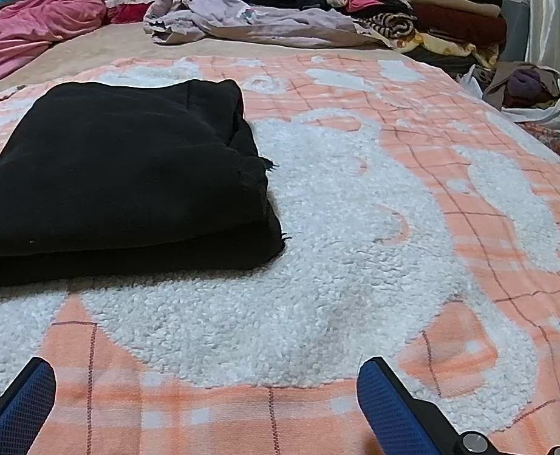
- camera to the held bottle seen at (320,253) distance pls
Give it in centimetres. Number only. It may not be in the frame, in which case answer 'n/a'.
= n/a
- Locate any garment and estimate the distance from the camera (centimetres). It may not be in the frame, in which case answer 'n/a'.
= (118,183), 18.1 centimetres
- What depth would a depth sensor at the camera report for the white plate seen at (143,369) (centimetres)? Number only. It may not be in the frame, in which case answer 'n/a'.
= n/a
